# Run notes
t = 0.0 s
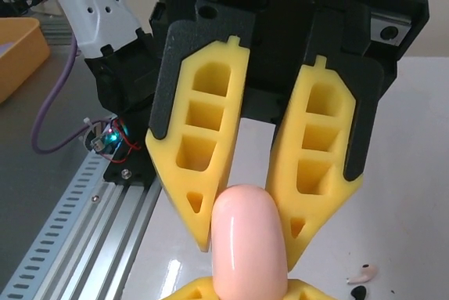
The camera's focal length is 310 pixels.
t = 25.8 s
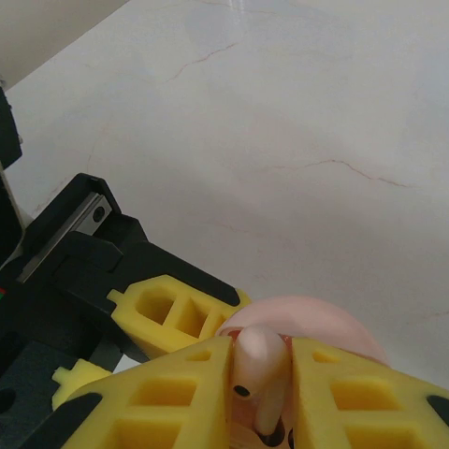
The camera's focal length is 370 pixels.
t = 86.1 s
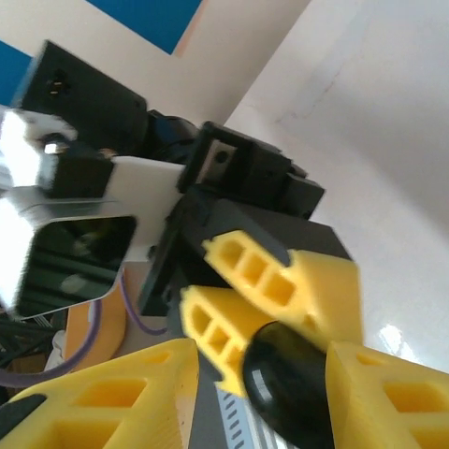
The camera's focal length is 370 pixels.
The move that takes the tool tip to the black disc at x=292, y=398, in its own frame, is 7 millimetres to the right, 3 millimetres down and 10 millimetres back.
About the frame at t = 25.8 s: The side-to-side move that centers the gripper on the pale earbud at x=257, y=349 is 1 millimetre to the left.
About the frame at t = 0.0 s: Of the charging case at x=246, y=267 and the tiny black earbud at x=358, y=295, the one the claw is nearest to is the charging case.
